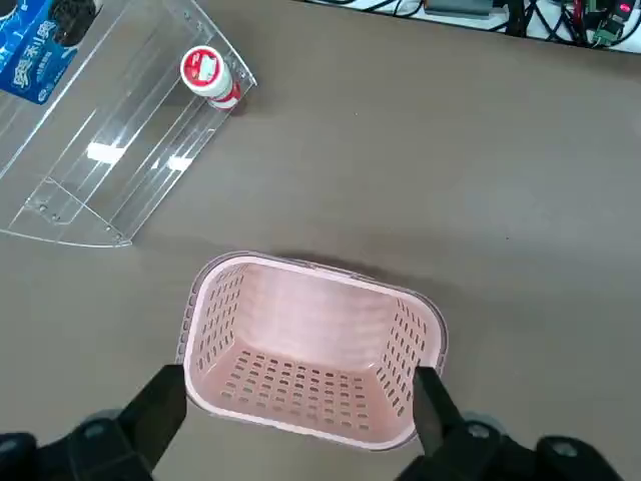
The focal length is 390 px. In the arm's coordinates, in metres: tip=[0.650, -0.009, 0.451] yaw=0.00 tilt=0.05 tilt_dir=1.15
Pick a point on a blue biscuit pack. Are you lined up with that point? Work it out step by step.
Blue biscuit pack: at (43, 32)
Where the gripper would land: (313, 271)
Gap right in the image ≈ -0.235 m
Gap up in the image ≈ 0.224 m
Image right, in the arm's axes = (cos(yaw), sin(yaw)) = (cos(0.00), sin(0.00)) = (1.000, 0.000)
Image up, in the arm's axes = (-sin(yaw), cos(yaw)) = (0.000, 1.000)
Move = gap right × image right + gap up × image up = -0.235 × (1.000, 0.000) + 0.224 × (0.000, 1.000) = (-0.235, 0.224) m
Goal = tip + move = (0.650, -0.009) + (-0.235, 0.224) = (0.415, 0.215) m
Distance to move = √((-0.235)² + 0.224²) = 0.325 m
Lined up (within 0.02 m)? 0.325 ≥ 0.02, so no
